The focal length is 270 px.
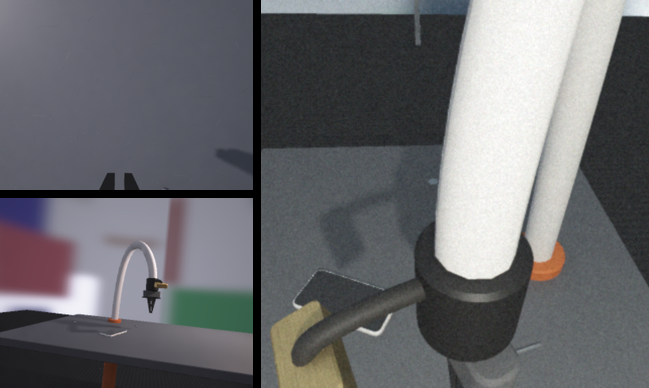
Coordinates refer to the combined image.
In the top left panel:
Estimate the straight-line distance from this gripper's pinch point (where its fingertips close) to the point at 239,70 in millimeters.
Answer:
155

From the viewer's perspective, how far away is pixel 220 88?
25.4cm

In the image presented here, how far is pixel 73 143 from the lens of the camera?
269mm

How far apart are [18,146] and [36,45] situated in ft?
0.34

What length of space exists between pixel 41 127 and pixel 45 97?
0.03m

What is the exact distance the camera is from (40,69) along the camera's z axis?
0.25 metres

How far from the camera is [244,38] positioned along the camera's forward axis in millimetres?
241

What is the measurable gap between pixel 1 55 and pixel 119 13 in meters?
0.11

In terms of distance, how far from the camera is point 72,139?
26.7 cm

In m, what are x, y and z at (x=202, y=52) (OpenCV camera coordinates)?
(0.068, -0.038, 0.244)

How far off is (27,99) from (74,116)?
0.05m

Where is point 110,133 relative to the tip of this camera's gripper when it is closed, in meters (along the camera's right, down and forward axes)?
(-0.011, -0.012, 0.103)

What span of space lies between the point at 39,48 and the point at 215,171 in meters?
0.21

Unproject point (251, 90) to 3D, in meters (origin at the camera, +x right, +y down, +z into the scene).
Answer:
(0.115, -0.004, 0.255)

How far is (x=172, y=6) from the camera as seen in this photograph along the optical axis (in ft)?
0.76

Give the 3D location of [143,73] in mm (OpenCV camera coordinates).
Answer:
(15, -20, 249)

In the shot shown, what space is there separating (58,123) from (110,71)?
73 millimetres

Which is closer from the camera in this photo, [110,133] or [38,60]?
[38,60]

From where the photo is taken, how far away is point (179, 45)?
0.24 metres

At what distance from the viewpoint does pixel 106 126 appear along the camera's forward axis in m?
0.26

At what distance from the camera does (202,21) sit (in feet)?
0.78

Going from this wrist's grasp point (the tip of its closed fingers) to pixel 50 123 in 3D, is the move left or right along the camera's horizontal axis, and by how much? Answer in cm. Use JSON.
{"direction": "left", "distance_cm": 7.0}
